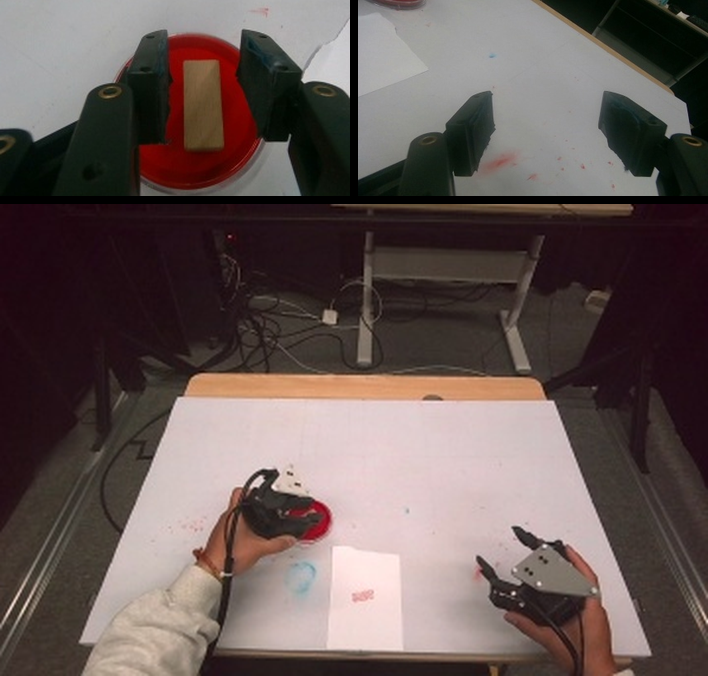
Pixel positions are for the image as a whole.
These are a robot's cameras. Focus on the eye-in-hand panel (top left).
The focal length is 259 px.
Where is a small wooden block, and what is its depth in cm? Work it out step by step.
Location: (204, 104)
Edges: (201, 59), (204, 149)
Size in pixels = sqrt((204 - 201)^2 + (149 - 59)^2) = 90 px
Real size ≈ 3.6 cm
Depth = focal length * real size / size in pixels = 259 * 3.6 / 90 = 10.4 cm
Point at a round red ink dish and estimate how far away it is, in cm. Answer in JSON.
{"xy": [200, 167], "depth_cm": 11.5}
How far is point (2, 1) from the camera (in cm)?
16.8
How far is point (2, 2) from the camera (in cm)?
16.7
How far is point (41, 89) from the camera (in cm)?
14.5
